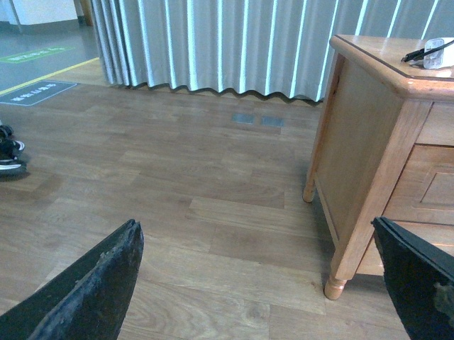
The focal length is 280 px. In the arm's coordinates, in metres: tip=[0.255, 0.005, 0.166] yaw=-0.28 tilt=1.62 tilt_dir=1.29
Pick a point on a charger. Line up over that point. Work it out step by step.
Charger: at (435, 54)
Going straight down, the gripper lands: below the image
Error right in the image ≈ 0.285 m
Error up in the image ≈ 0.344 m
Image right, in the arm's axes = (cos(yaw), sin(yaw)) = (cos(-0.28), sin(-0.28)) = (0.961, -0.276)
Image up, in the arm's axes = (-sin(yaw), cos(yaw)) = (0.276, 0.961)
Move = error right × image right + error up × image up = 0.285 × (0.961, -0.276) + 0.344 × (0.276, 0.961) = (0.369, 0.252) m
Goal = tip + move = (0.255, 0.005) + (0.369, 0.252) = (0.624, 0.257) m
Distance to move = √(0.369² + 0.252²) = 0.447 m
Lined up to begin with (within 0.02 m)? 0.447 ≥ 0.02, so no
